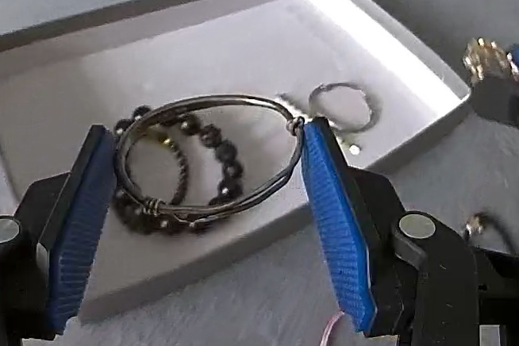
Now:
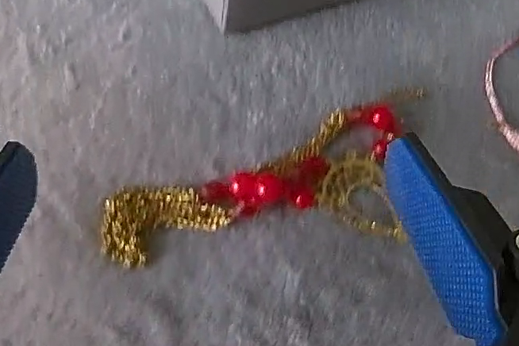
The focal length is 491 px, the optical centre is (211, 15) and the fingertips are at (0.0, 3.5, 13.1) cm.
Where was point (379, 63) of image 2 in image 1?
[218, 342]
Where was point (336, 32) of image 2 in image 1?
[179, 315]
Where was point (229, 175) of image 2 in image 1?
out of view
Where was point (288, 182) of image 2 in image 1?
out of view
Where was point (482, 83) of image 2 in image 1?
out of view
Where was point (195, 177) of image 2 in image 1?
out of view
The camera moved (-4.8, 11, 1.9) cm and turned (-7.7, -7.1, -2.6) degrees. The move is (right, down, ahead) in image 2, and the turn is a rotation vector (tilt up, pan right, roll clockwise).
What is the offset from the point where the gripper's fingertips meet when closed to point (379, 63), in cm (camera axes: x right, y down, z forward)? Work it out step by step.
In image 1: (218, 342)
Lens distortion: too large to triangulate
Estimated depth ≈ 19.6 cm
Right of the camera ≈ 7.0 cm
Down from the camera ≈ 2.0 cm
Offset = (right, down, depth) − fingertips = (7.0, 2.0, 19.6) − (0.0, 3.5, 13.1) = (7.0, -1.5, 6.5) cm
If I closed now, would that point be between the fingertips? no
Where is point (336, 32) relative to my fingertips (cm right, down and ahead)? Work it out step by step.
In image 1: (179, 315)
Lens distortion: too large to triangulate
Estimated depth ≈ 20.7 cm
Right of the camera = (x − centre x) × depth / focal length = (336 − 211) × 20.7 / 491 = 5.3 cm
Down from the camera = (y − centre y) × depth / focal length = (32 − 15) × 20.7 / 491 = 0.7 cm
Offset = (right, down, depth) − fingertips = (5.3, 0.7, 20.7) − (0.0, 3.5, 13.1) = (5.3, -2.8, 7.6) cm
If I closed now, would that point be between the fingertips? no
